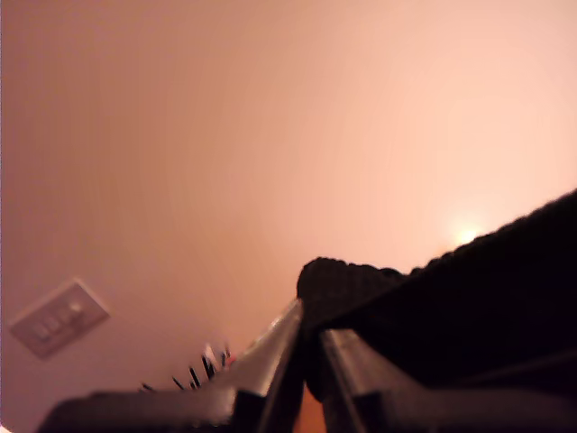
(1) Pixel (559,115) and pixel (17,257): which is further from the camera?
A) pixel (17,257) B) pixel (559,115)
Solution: B
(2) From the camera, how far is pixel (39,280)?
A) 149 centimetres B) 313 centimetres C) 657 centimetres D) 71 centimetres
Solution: D
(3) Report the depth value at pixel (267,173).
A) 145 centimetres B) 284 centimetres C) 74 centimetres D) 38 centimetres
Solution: C
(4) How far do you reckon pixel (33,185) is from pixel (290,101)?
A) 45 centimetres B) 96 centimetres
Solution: A
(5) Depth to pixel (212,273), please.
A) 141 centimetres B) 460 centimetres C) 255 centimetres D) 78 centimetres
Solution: D
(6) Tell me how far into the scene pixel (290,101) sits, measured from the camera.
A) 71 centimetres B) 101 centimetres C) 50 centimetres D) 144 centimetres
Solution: A
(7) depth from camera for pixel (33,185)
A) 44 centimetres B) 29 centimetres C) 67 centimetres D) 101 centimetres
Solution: C
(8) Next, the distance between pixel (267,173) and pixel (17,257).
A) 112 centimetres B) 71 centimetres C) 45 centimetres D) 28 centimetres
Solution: C
